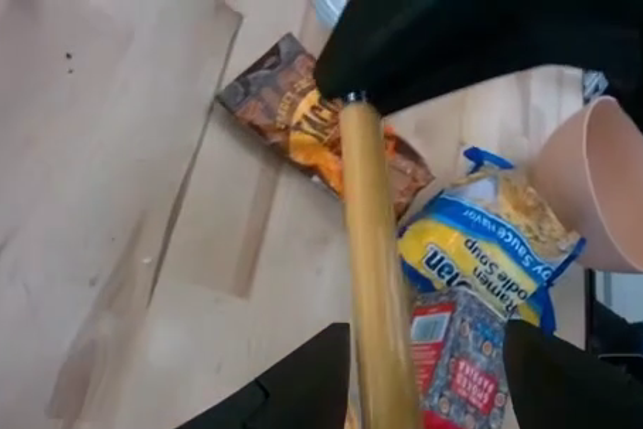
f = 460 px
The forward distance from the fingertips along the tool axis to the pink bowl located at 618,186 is 33 centimetres.
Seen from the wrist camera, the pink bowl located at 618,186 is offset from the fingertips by 20 centimetres to the right.
